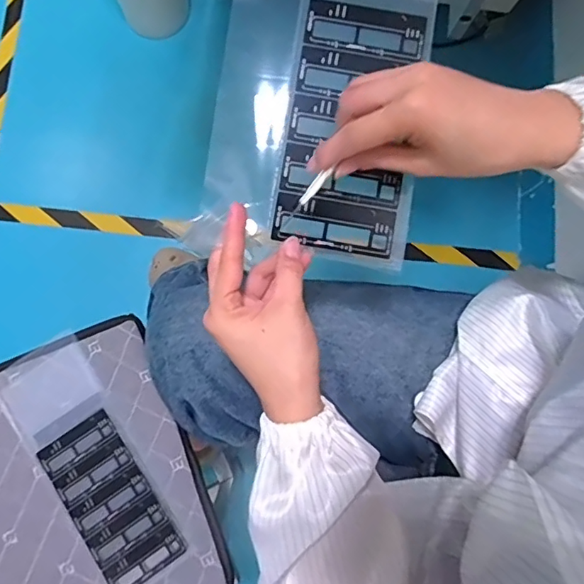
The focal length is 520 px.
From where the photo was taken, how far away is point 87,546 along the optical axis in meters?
0.601

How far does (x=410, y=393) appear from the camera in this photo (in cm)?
48.3

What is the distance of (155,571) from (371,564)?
342mm

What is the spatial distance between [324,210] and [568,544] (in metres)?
0.231

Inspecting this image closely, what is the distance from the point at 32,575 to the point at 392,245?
1.781 ft

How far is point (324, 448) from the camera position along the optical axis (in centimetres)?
33.7

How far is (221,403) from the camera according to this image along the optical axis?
47.1 centimetres

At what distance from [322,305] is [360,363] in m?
0.061

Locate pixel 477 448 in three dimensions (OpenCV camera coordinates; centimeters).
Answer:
(14.6, 12.0, 44.1)

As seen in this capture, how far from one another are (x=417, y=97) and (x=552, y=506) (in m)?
0.207

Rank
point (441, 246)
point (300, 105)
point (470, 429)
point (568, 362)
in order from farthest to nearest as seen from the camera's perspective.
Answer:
point (441, 246), point (470, 429), point (300, 105), point (568, 362)

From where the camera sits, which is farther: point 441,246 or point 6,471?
point 441,246

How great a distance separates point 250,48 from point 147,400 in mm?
881

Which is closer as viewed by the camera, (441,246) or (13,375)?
(13,375)

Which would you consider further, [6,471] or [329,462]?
[6,471]

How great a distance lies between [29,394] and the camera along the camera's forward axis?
0.610 metres

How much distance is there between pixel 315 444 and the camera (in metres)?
0.343

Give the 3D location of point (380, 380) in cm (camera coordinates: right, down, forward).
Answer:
(7.7, 7.6, 48.1)

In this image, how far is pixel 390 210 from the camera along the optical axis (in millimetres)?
379

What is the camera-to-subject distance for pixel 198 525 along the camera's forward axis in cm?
61.1

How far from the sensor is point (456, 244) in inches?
43.15

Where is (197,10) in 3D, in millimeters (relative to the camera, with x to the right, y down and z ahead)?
(-213, -635, 1101)

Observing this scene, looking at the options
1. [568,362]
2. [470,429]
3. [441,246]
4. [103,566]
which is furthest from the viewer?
[441,246]
